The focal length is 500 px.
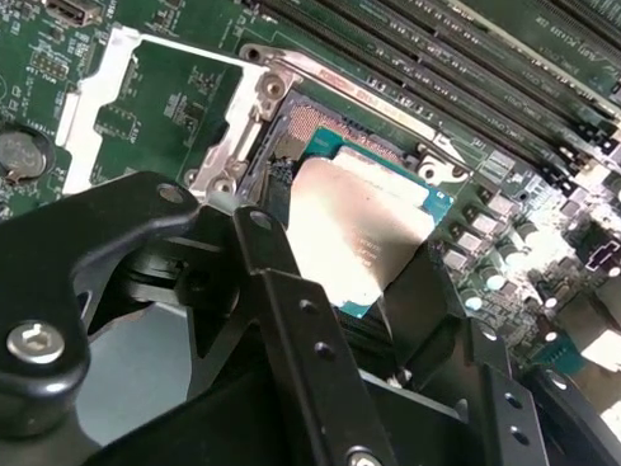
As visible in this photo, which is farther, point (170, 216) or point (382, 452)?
point (170, 216)

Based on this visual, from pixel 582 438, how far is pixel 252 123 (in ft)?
0.487

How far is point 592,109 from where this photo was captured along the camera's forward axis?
0.191 meters

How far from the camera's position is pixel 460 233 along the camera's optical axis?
0.219m

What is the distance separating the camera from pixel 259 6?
0.582 feet

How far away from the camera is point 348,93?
193mm

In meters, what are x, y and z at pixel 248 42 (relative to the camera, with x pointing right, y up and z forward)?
(-0.023, 0.069, 0.187)

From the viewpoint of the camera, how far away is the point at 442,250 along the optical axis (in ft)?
0.739

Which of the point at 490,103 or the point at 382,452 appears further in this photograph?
the point at 490,103

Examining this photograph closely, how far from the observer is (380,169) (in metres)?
0.142

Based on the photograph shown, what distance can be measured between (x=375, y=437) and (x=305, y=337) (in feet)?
0.063

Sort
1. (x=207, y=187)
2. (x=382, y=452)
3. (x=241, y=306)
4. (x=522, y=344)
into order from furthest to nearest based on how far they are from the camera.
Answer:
(x=522, y=344) → (x=207, y=187) → (x=241, y=306) → (x=382, y=452)

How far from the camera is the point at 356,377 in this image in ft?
0.250

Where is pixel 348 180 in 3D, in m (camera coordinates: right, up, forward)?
(0.011, 0.014, 0.141)

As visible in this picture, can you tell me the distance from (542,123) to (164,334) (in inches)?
7.16

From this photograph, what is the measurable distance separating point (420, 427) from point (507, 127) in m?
0.149

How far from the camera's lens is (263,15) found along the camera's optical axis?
7.13 inches

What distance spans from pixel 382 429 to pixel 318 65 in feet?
0.490

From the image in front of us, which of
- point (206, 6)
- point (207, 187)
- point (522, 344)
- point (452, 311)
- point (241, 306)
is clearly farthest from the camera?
point (522, 344)

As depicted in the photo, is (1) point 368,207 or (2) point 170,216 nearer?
(2) point 170,216

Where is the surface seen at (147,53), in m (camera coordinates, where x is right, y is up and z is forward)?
(-0.060, 0.066, 0.189)

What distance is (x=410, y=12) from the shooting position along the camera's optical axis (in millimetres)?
177

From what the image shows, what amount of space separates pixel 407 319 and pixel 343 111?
90 millimetres
